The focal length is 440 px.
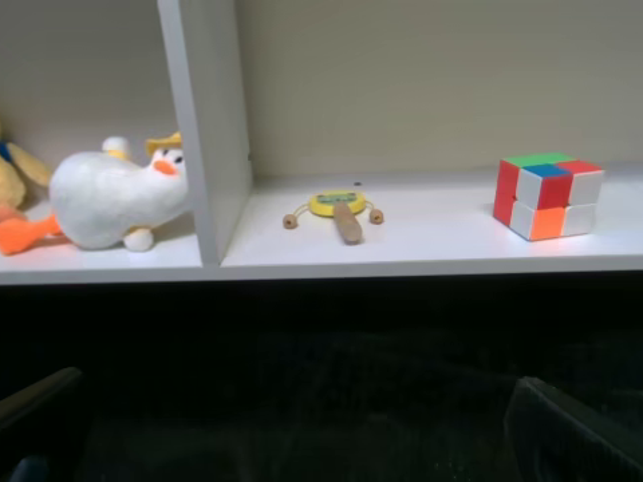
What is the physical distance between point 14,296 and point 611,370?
1.867ft

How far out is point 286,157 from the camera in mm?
477

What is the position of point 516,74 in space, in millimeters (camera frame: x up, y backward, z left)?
(162, -436, -189)

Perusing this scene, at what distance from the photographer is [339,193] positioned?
1.333ft

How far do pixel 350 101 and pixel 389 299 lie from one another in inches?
7.99

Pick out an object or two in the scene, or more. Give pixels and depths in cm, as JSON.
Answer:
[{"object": "small rattle drum", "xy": [334, 212], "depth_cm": 37.2}, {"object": "colour cube", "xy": [548, 197], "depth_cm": 31.4}, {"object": "white goose plush", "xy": [114, 194], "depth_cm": 31.9}]

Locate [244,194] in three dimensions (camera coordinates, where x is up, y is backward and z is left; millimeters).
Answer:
(43, -409, 73)

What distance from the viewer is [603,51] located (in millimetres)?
427

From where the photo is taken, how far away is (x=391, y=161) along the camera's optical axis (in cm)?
47.8

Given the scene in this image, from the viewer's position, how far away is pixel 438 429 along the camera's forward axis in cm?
29.0

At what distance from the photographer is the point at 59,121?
434mm

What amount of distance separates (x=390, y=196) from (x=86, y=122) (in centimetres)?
31.5

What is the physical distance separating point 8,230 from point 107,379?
0.145 m

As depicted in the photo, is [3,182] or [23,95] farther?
[23,95]

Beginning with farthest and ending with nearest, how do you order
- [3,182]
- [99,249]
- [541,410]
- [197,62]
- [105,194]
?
1. [3,182]
2. [99,249]
3. [105,194]
4. [197,62]
5. [541,410]

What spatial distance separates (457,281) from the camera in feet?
1.470

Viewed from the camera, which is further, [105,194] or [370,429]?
[105,194]

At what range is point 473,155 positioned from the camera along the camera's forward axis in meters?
0.474
